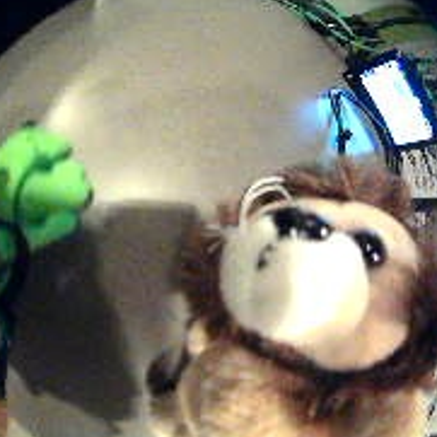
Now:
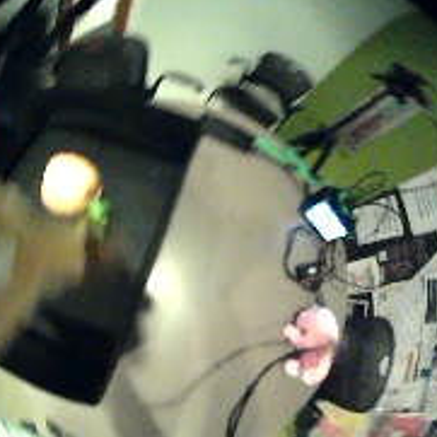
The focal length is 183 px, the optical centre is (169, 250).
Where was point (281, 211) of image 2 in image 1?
[319, 55]
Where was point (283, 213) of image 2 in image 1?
[324, 61]
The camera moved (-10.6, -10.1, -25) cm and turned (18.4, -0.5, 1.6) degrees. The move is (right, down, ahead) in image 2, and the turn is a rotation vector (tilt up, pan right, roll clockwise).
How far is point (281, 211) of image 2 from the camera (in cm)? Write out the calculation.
Same point in image 1: (319, 55)
Lens distortion: too large to triangulate
Depth by eye ≈ 41.0 cm
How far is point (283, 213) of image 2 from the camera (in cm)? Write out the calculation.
Same point in image 1: (324, 61)
Lens distortion: too large to triangulate
Depth by eye ≈ 41.0 cm
